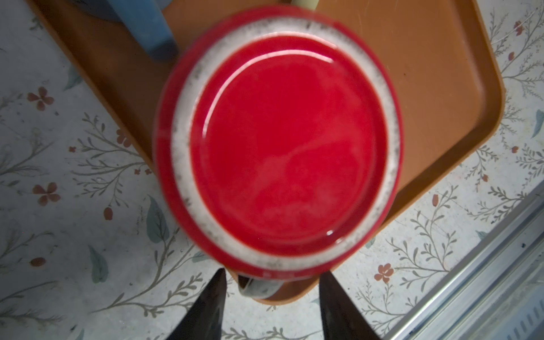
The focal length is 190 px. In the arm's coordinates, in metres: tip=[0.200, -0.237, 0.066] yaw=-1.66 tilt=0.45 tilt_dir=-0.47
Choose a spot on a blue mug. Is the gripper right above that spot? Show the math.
Blue mug: at (138, 13)
Where the gripper would land: (257, 236)
Gap right in the picture ≈ -0.052 m
Gap up in the picture ≈ 0.110 m
Picture right, in the arm's axes = (cos(yaw), sin(yaw)) = (cos(-1.66), sin(-1.66)) = (-0.089, -0.996)
Picture up, in the arm's axes = (-sin(yaw), cos(yaw)) = (0.996, -0.089)
Move = gap right * picture right + gap up * picture up = -0.052 * (-0.089, -0.996) + 0.110 * (0.996, -0.089) = (0.114, 0.042) m
New position = tip + move = (0.200, -0.237) + (0.114, 0.042) = (0.314, -0.195) m
Length of the move = sqrt(0.114^2 + 0.042^2) = 0.121 m
Lined up (within 0.02 m)? 0.121 >= 0.02, so no
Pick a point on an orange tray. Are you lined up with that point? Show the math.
Orange tray: at (425, 38)
Where the gripper would land: (257, 236)
Gap right in the picture ≈ 0.141 m
Gap up in the picture ≈ 0.149 m
Picture right, in the arm's axes = (cos(yaw), sin(yaw)) = (cos(-1.66), sin(-1.66)) = (-0.089, -0.996)
Picture up, in the arm's axes = (-sin(yaw), cos(yaw)) = (0.996, -0.089)
Move = gap right * picture right + gap up * picture up = 0.141 * (-0.089, -0.996) + 0.149 * (0.996, -0.089) = (0.136, -0.154) m
New position = tip + move = (0.200, -0.237) + (0.136, -0.154) = (0.336, -0.391) m
Length of the move = sqrt(0.136^2 + (-0.154)^2) = 0.205 m
Lined up (within 0.02 m)? 0.205 >= 0.02, so no
